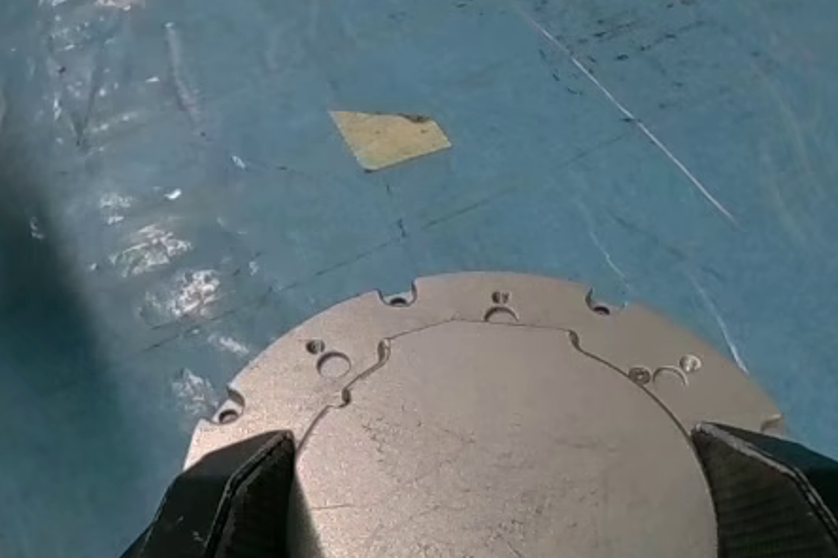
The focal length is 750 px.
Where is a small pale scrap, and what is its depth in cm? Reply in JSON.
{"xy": [382, 138], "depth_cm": 20.1}
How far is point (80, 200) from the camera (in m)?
0.200
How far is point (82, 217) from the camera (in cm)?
19.7
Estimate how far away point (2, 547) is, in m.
0.148
